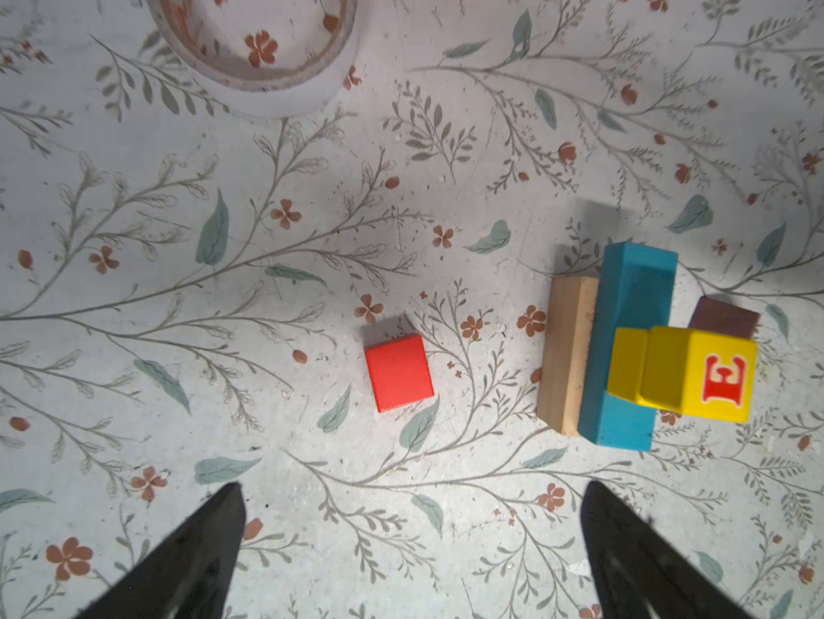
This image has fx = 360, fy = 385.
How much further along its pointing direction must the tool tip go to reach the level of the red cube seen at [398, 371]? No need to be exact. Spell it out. Nine centimetres.
